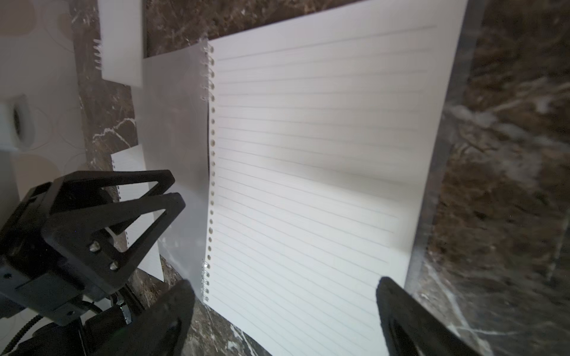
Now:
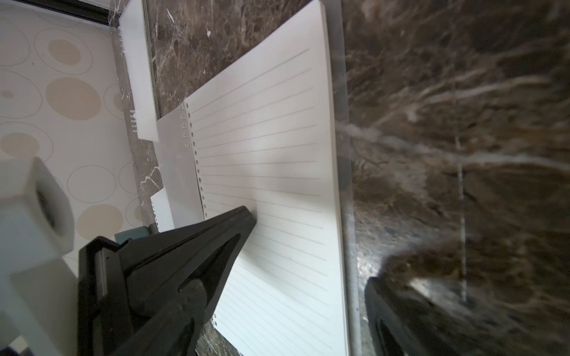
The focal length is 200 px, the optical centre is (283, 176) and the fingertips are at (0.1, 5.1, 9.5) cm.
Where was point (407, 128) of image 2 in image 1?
[531, 119]
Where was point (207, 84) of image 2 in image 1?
[255, 31]
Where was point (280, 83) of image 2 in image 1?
[380, 54]
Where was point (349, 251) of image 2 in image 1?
[422, 232]
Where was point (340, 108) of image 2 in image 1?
[452, 86]
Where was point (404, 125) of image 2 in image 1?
[528, 116]
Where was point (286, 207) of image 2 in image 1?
[347, 190]
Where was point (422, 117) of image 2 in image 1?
[553, 110]
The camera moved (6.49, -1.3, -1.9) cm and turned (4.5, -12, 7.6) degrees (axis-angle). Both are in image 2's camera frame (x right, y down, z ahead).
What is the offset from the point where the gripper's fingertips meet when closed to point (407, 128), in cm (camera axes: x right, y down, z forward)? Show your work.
Same point in image 1: (531, 119)
Lens distortion: small
Corrected for the turn = (531, 119) rotated by (-4.5, 12, -7.6) degrees = (650, 72)
Disparity in x = 650 − 407 = 243 px
Pixels from centre = 650 − 283 = 367 px
Depth = (focal length × move right − pixels from centre × move ahead) / disparity = (200 × 6.49 − 367 × (-1.9)) / 243 = (1298 − (-697.3)) / 243 = 1995.3 / 243 = 8.2 cm
Right of the camera ≈ 5.1 cm
Down from the camera ≈ -1.8 cm
From the fingertips = (right, down, depth) − fingertips = (5.1, -1.8, 8.2) − (0.1, 5.1, 9.5) = (5.0, -6.9, -1.3) cm
Would closing now pinch that exact spot? no
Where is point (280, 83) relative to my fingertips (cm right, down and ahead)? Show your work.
Same point in image 1: (380, 54)
Lens distortion: small
Corrected for the turn = (380, 54) rotated by (-4.5, 12, -7.6) degrees = (413, 46)
Disparity in x = 413 − 280 = 133 px
Pixels from centre = 413 − 283 = 130 px
Depth = (focal length × move right − pixels from centre × move ahead) / disparity = (200 × 6.49 − 130 × (-1.9)) / 133 = (1298 − (-247)) / 133 = 1545 / 133 = 11.6 cm
Right of the camera ≈ -0.2 cm
Down from the camera ≈ -5.1 cm
From the fingertips = (right, down, depth) − fingertips = (-0.2, -5.1, 11.6) − (0.1, 5.1, 9.5) = (-0.3, -10.2, 2.1) cm
Would closing now pinch that exact spot? no
